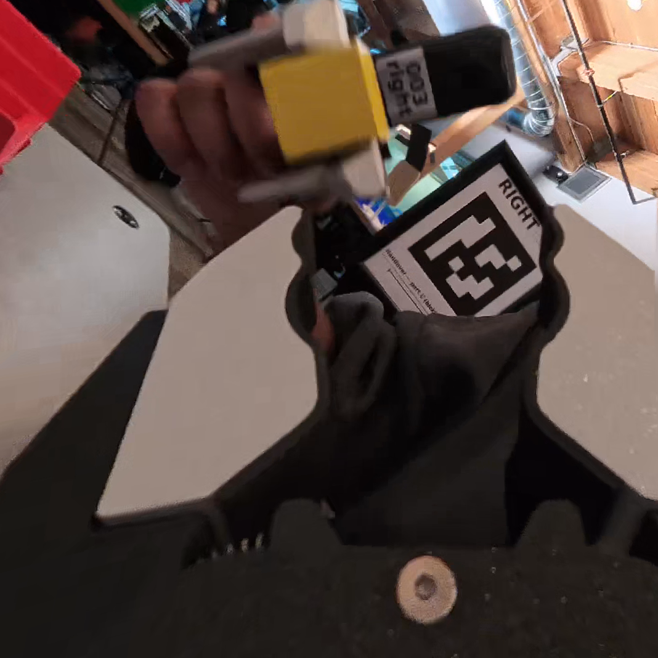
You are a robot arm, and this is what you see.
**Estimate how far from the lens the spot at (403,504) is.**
432 millimeters

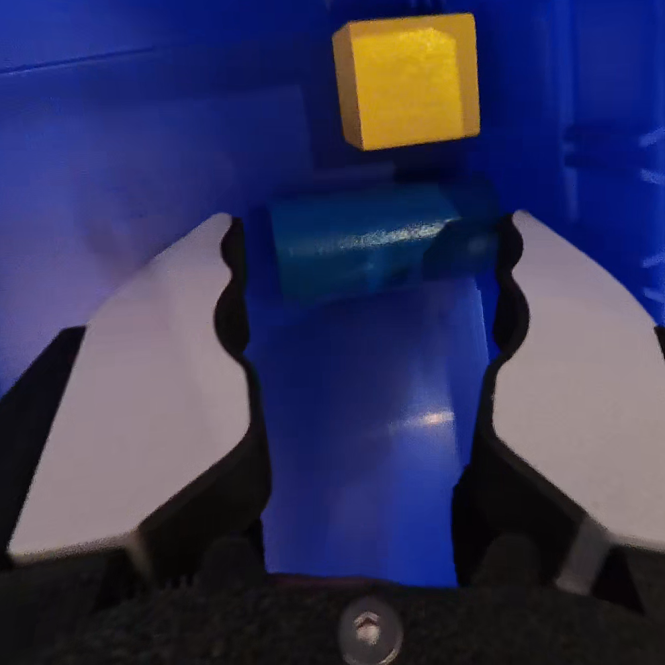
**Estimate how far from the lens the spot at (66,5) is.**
95 millimeters

